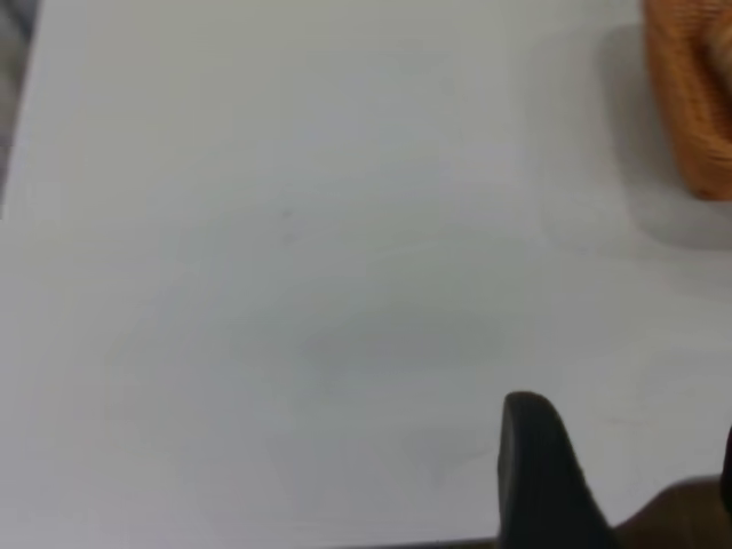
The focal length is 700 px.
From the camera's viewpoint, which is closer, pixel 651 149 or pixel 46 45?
pixel 651 149

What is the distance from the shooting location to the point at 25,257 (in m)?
0.504

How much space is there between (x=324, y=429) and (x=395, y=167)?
19.9 centimetres

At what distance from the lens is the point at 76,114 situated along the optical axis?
0.559 meters

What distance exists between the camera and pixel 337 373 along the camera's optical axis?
1.467 feet

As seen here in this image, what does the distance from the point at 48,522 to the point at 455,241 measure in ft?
1.014

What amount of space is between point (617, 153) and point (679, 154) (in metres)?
0.053

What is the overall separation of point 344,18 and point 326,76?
0.203 feet

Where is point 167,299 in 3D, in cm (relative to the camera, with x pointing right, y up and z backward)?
(-14.1, -1.1, -48.0)

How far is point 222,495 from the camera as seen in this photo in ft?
1.375

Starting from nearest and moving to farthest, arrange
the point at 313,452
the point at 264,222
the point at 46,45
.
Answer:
the point at 313,452, the point at 264,222, the point at 46,45

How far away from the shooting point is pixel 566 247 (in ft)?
1.558

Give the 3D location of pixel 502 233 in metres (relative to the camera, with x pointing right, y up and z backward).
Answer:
(0.089, 0.034, -0.483)

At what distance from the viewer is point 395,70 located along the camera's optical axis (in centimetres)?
55.4

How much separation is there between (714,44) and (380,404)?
0.361 m

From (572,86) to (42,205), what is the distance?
0.406m

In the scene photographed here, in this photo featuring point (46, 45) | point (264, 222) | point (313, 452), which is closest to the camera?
point (313, 452)

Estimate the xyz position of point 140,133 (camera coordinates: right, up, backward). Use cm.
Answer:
(-18.0, 11.6, -54.5)

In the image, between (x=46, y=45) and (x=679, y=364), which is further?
(x=46, y=45)

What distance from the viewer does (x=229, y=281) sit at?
48.2cm

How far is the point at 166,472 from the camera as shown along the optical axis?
16.83 inches

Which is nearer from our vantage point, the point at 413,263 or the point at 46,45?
the point at 413,263

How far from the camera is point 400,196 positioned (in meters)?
0.503
